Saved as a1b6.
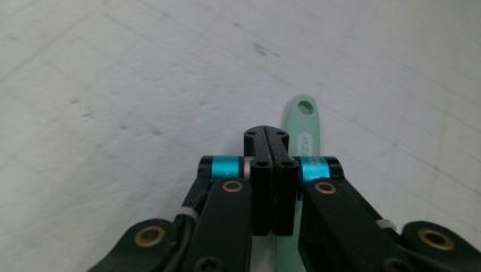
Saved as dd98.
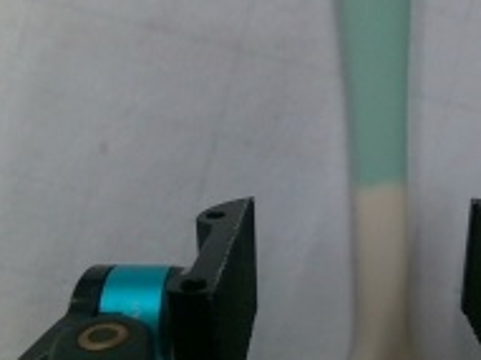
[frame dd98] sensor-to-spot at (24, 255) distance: 4.9in
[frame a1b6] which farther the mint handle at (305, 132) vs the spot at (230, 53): The spot at (230, 53)
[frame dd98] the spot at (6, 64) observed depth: 5.2in
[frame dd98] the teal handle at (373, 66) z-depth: 4.9in
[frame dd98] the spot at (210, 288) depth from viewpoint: 2.8in
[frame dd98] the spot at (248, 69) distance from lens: 5.0in
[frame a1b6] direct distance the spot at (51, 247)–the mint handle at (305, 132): 4.2in
